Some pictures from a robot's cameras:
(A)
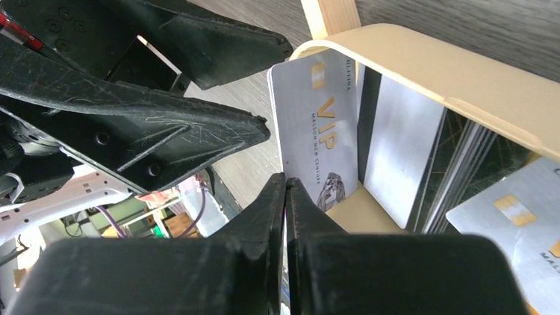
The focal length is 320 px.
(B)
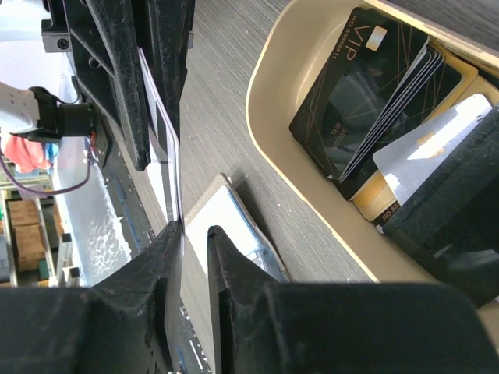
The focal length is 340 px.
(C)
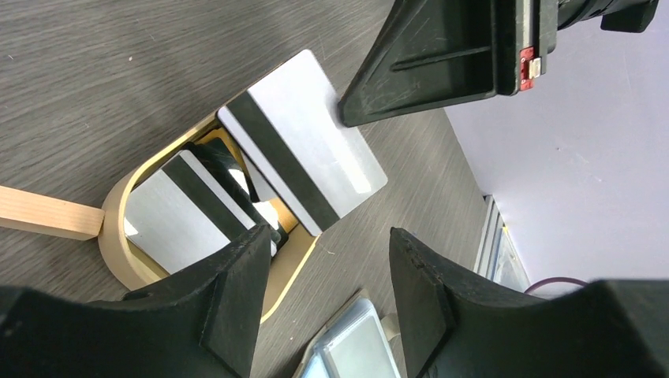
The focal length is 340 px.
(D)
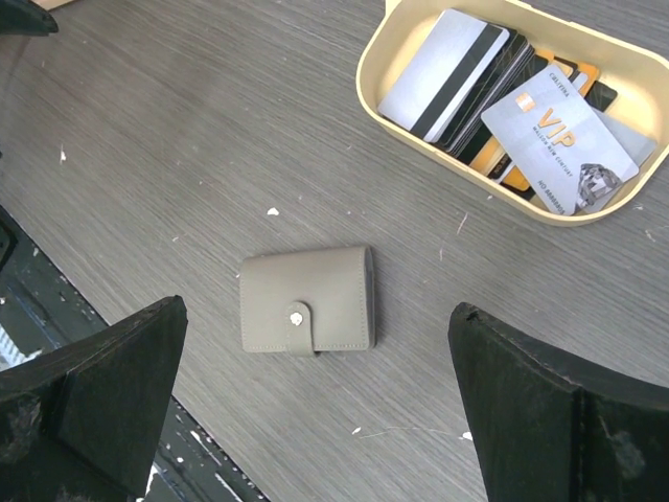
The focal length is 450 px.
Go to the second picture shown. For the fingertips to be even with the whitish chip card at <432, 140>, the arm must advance 37 mm.
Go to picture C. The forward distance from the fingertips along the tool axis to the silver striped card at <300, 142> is 44 mm.
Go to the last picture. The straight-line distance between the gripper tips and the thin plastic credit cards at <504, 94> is 228 mm.
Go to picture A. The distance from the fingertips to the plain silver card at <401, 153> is 54 mm.
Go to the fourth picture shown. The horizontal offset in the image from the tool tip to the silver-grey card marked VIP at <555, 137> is 148 mm to the right.
